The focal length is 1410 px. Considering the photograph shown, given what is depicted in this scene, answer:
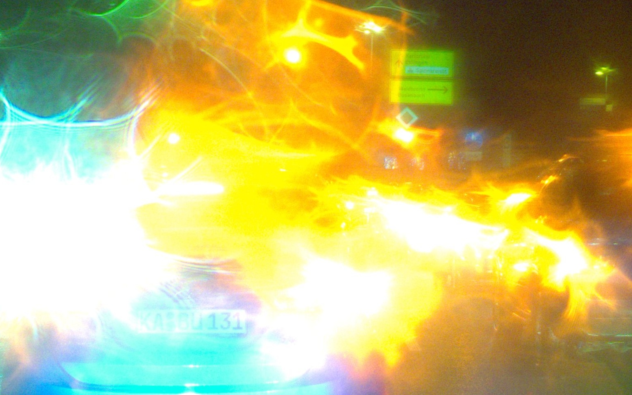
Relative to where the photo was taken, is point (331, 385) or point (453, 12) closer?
point (331, 385)

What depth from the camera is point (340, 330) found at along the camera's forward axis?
6153 mm

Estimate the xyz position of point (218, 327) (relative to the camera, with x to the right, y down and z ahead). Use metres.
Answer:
(-0.42, 0.56, 6.07)

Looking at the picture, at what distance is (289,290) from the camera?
6.13 metres

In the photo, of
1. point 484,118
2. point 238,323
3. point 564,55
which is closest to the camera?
point 238,323

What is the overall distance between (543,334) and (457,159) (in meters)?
35.7

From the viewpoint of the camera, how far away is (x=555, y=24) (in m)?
49.9

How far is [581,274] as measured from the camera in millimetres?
10411

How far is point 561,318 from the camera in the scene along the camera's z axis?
33.7 feet

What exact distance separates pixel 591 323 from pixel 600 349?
22 cm

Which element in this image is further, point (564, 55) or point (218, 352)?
point (564, 55)

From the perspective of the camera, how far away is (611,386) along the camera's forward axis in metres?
10.3

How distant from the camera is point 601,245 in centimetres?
1025

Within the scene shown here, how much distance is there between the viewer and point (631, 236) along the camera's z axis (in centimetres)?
1023

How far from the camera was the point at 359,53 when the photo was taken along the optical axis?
165 ft

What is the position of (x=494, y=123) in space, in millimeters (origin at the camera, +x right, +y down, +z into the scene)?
(5850, -2420, 46466)

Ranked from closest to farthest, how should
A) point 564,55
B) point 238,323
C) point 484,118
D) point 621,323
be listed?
point 238,323 → point 621,323 → point 484,118 → point 564,55

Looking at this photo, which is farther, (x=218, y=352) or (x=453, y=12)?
(x=453, y=12)

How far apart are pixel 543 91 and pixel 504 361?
34.7 metres

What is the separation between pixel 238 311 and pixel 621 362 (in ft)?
15.8

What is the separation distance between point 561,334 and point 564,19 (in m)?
40.5

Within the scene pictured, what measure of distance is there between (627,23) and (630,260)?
39.4 m

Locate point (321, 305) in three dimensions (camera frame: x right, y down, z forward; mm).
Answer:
(24, 469, 6153)
